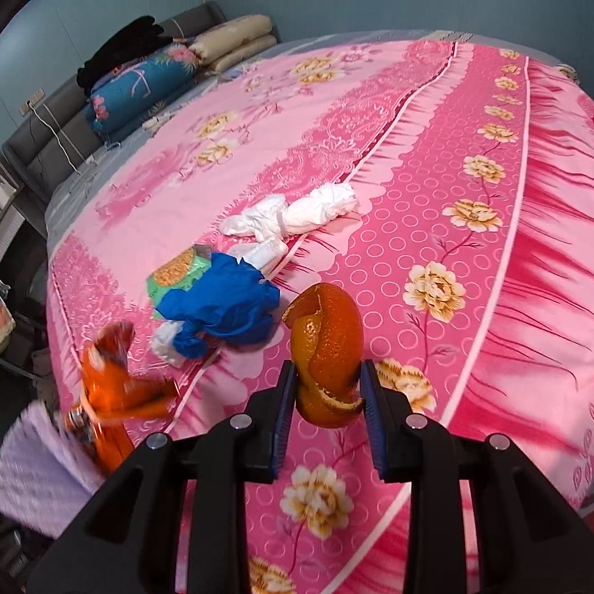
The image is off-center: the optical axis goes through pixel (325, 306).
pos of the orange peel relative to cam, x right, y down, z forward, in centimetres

[-0.1, 2.1, 11.5]

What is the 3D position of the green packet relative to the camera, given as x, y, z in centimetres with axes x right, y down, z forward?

[-14.0, -2.1, 23.0]

